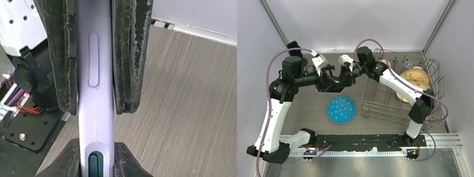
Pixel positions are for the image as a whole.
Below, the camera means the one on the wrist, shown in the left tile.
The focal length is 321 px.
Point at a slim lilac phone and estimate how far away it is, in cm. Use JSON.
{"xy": [94, 62], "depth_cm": 10.5}
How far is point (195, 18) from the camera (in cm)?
67.4
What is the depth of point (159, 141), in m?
0.501
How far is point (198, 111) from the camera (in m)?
0.526
